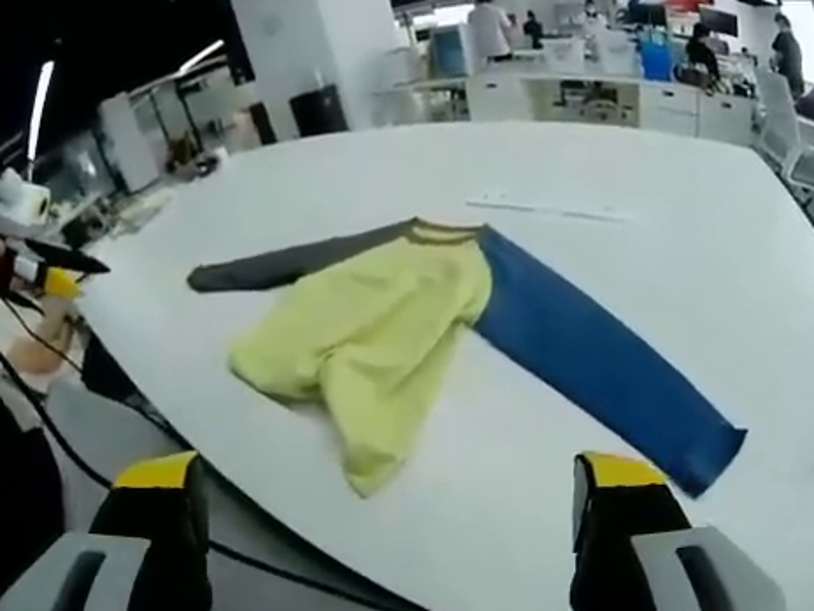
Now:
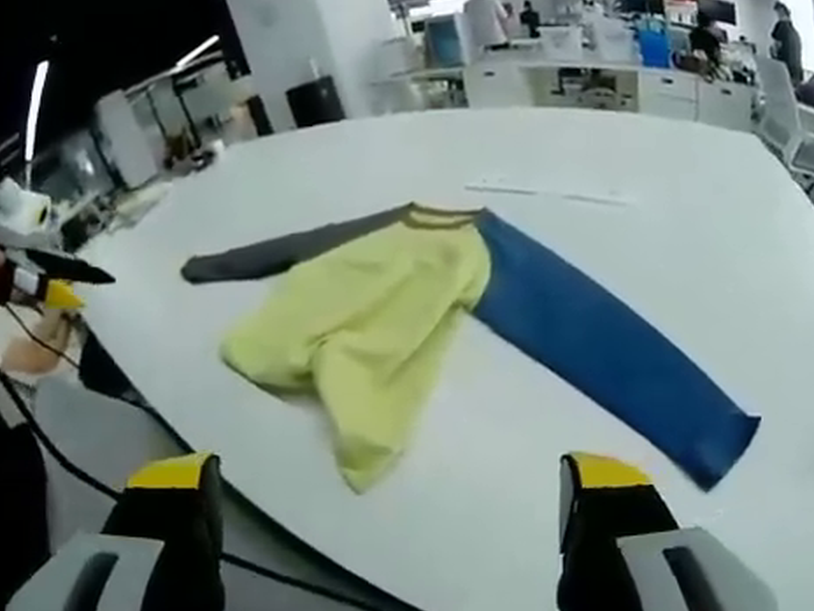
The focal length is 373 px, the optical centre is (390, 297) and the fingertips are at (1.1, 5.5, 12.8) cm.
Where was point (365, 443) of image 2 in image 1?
[371, 451]
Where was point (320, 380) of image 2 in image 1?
[327, 391]
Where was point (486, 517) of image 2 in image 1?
[487, 523]
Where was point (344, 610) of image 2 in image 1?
[343, 605]
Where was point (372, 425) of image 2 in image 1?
[377, 434]
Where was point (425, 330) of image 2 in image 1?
[428, 345]
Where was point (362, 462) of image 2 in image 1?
[367, 469]
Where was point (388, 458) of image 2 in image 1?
[391, 465]
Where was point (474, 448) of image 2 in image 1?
[475, 458]
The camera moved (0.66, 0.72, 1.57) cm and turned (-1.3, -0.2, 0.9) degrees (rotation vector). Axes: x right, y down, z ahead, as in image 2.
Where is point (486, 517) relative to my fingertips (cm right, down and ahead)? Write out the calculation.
Match in image 1: (487, 523)
Lens distortion: too large to triangulate
Depth ≈ 22.6 cm
Right of the camera ≈ 6.9 cm
Down from the camera ≈ 15.7 cm
Offset = (right, down, depth) − fingertips = (6.9, 15.7, 22.6) − (1.1, 5.5, 12.8) = (5.8, 10.2, 9.8) cm
Would closing now pinch that exact spot? no
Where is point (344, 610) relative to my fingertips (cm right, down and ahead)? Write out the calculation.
Match in image 1: (343, 605)
Lens distortion: too large to triangulate
Depth ≈ 18.8 cm
Right of the camera ≈ -3.1 cm
Down from the camera ≈ 21.6 cm
Offset = (right, down, depth) − fingertips = (-3.1, 21.6, 18.8) − (1.1, 5.5, 12.8) = (-4.2, 16.1, 6.0) cm
Would closing now pinch that exact spot? no
